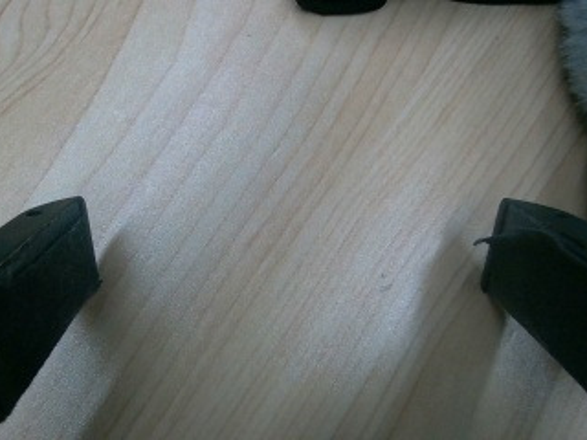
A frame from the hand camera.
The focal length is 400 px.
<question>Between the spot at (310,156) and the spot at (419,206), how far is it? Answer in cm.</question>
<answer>3.1 centimeters.</answer>
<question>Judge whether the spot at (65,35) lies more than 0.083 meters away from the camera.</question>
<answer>Yep.</answer>
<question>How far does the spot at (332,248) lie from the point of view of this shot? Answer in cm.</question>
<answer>9.9 centimeters.</answer>
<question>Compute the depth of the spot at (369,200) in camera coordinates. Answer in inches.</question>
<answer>4.1 inches.</answer>
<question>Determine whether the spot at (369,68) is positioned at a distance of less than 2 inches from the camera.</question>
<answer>Nope.</answer>
